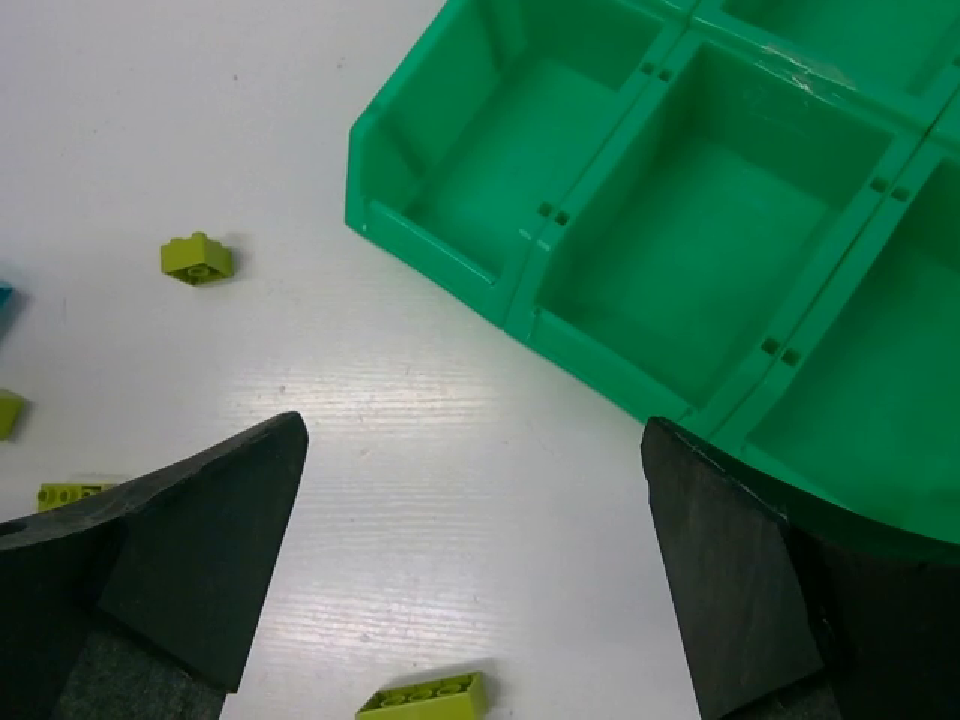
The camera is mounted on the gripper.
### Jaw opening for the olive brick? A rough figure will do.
Around 5 centimetres, I'd say.

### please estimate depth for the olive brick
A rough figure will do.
About 37 centimetres.

